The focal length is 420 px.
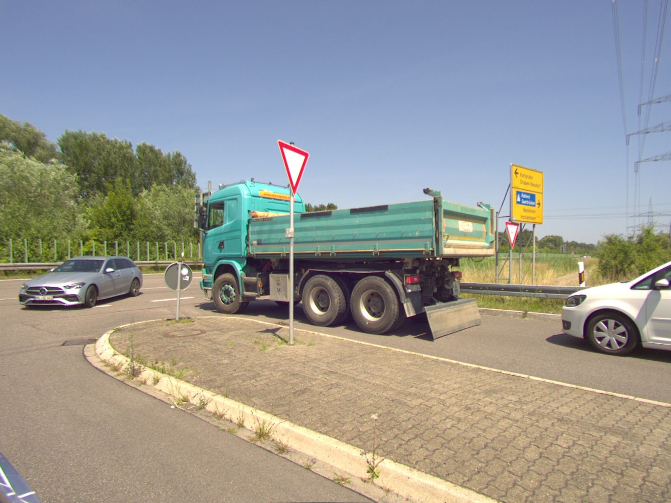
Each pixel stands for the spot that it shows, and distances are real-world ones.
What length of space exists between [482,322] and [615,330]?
2809 millimetres

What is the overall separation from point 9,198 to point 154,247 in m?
9.85

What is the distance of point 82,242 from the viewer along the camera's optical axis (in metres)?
26.4

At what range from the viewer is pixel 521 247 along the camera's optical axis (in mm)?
13104

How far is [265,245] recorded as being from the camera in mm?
9844

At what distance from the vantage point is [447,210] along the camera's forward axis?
7.19m

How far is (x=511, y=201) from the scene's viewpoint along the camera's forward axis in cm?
1222

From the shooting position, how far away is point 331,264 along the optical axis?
30.6 feet

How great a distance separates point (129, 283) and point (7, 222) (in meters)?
13.6

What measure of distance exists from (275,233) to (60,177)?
2177 cm

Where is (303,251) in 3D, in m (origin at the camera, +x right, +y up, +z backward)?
(-0.69, -0.01, -9.00)

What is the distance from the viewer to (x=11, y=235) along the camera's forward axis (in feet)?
73.7

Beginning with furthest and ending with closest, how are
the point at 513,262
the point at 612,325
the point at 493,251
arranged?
the point at 513,262
the point at 493,251
the point at 612,325

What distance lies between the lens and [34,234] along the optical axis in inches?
909

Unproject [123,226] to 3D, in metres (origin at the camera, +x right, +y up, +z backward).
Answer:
(-14.32, 1.67, -27.96)

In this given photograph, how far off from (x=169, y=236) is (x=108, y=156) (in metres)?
38.7

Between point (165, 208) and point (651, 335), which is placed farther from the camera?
point (165, 208)

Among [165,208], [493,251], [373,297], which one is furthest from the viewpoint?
[165,208]

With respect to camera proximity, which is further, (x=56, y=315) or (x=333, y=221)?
(x=56, y=315)

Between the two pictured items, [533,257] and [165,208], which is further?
[165,208]

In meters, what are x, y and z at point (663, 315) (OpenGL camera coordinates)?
(4.45, -0.83, -5.79)

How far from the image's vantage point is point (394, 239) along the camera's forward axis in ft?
25.1

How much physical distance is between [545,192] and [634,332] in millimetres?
8030
